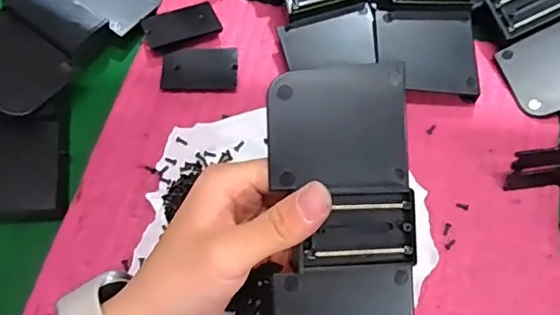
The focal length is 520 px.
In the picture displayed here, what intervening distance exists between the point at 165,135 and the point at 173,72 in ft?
0.169

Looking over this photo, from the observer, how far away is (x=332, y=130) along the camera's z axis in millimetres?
259

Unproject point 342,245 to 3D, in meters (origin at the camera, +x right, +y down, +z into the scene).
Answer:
(0.030, 0.043, 0.252)

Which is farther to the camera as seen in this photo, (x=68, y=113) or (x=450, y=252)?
(x=68, y=113)

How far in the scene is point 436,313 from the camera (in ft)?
1.020

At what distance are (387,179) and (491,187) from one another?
0.423 feet

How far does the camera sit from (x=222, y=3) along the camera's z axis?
418mm

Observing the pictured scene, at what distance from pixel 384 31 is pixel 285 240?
203 mm

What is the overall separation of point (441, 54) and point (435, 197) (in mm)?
102

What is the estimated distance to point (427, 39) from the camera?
0.369 metres

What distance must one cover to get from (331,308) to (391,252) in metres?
0.041

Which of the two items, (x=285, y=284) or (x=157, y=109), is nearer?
(x=285, y=284)

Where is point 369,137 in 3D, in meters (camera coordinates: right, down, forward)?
(0.045, -0.010, 0.259)

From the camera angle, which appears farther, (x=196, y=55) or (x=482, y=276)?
(x=196, y=55)

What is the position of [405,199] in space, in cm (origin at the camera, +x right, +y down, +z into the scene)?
(6.2, 2.1, 25.5)

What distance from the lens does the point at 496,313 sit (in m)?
0.311

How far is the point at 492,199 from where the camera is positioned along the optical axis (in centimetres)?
34.5

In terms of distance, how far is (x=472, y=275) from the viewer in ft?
1.055

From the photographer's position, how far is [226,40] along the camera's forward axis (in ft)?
1.321

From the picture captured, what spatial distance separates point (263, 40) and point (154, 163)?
0.424ft

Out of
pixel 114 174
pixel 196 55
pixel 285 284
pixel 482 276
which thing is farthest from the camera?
pixel 196 55

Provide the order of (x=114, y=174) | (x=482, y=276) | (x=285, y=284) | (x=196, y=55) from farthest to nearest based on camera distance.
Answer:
(x=196, y=55), (x=114, y=174), (x=482, y=276), (x=285, y=284)

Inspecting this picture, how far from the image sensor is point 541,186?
1.130 ft
